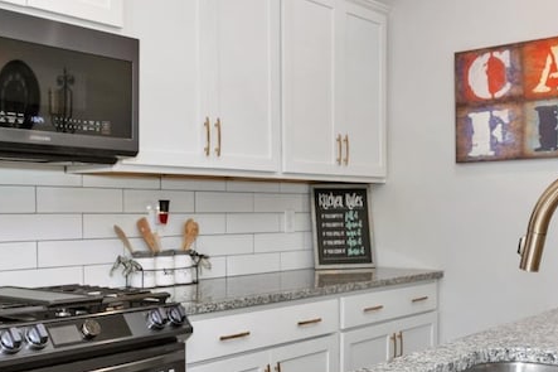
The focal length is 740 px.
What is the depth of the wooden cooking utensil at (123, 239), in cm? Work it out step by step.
Edges: (114, 224), (133, 253)
True span ≈ 13.6 cm
Span in the image = √((133 - 114)² + (253 - 224)²) = 35 px
Distance from the camera = focal length · true span / span in the image = 740 · 13.6 / 35 = 287.5 cm
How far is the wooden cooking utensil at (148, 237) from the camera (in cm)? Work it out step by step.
Edges: (138, 218), (157, 253)
True span ≈ 15.9 cm
Span in the image = √((157 - 138)² + (253 - 218)²) = 40 px
Distance from the camera = focal length · true span / span in the image = 740 · 15.9 / 40 = 294.1 cm
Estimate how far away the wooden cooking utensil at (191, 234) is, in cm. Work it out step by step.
Edges: (192, 218), (187, 250)
True span ≈ 14.0 cm
Span in the image = √((192 - 187)² + (250 - 218)²) = 32 px
Distance from the camera = focal length · true span / span in the image = 740 · 14.0 / 32 = 323.8 cm
